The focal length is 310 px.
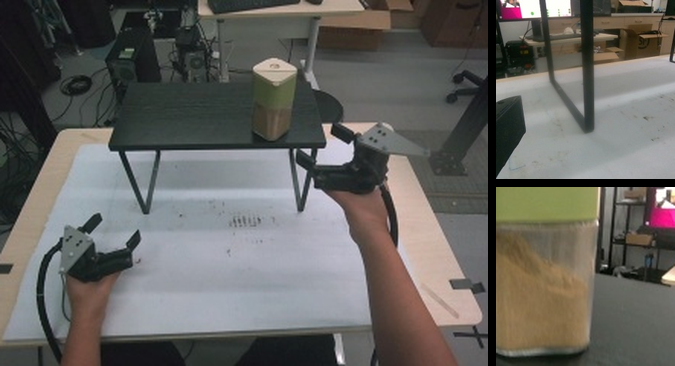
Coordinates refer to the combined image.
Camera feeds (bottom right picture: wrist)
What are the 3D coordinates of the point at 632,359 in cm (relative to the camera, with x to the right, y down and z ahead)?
(2.5, 4.5, 17.7)

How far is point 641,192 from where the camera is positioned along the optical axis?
3012 millimetres

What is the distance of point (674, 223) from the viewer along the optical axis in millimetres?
1454

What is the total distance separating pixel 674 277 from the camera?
1.311m

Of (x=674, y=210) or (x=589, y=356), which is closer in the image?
(x=589, y=356)

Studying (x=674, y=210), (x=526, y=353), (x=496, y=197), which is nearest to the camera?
(x=496, y=197)

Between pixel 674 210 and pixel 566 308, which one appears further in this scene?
pixel 674 210

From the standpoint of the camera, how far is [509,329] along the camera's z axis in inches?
6.38

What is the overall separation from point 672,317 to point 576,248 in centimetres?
11.3

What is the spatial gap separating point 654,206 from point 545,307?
138.0cm

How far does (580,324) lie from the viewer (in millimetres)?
173

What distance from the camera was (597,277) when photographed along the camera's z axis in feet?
1.103

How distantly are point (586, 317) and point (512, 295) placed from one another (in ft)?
0.141

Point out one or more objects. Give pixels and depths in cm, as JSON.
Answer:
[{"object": "shelf", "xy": [617, 360], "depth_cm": 17.3}, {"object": "jar", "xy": [541, 265], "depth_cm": 15.7}]

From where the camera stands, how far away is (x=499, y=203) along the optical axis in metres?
0.147

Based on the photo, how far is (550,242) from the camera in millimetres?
155

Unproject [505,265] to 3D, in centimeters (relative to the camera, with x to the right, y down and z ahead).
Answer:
(-4.0, -0.6, 15.4)

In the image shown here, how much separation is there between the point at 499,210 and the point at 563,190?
0.031 m
